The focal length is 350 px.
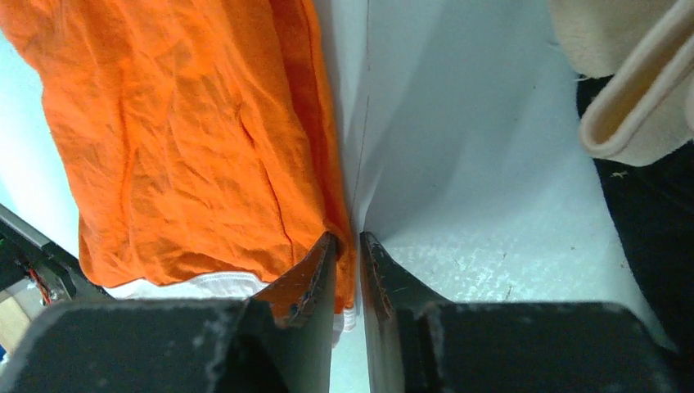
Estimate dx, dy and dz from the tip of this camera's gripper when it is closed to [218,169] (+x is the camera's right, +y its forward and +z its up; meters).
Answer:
(-0.056, 0.001, 0.029)

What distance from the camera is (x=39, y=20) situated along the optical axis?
0.150 meters

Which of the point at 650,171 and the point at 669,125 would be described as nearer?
the point at 669,125

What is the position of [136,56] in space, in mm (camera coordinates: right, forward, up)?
(-88, 143, 58)

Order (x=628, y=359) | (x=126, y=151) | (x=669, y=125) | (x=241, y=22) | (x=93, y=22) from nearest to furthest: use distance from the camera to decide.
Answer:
(x=628, y=359), (x=669, y=125), (x=241, y=22), (x=93, y=22), (x=126, y=151)

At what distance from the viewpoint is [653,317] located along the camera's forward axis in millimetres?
108

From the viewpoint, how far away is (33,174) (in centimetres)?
30.4

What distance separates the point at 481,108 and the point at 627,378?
0.282 feet

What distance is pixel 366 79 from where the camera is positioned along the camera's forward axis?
116 millimetres

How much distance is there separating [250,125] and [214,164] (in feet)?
0.110

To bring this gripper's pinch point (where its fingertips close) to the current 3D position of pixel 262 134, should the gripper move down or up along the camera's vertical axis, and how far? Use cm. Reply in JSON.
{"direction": "up", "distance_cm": 3.9}

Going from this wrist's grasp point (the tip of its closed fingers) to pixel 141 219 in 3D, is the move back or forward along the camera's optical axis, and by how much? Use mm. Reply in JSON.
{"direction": "forward", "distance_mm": 37}

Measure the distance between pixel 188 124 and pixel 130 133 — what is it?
45mm

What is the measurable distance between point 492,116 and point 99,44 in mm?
153

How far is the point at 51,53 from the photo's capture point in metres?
0.148

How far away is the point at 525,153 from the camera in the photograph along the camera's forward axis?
10.4 cm

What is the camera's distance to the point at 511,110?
0.329 ft

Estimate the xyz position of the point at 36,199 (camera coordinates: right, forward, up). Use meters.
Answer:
(-0.299, 0.332, -0.001)

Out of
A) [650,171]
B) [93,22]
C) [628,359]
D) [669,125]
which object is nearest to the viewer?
[628,359]

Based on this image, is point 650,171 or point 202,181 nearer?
point 650,171

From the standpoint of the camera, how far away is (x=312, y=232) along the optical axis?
0.477ft

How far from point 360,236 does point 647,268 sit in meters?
0.092

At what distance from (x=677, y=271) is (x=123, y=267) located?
0.258 metres

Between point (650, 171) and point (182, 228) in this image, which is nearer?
point (650, 171)

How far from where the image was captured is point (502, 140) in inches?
4.15

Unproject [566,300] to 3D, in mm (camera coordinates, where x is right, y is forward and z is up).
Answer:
(75, 121, -35)

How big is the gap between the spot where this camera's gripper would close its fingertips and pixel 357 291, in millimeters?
34
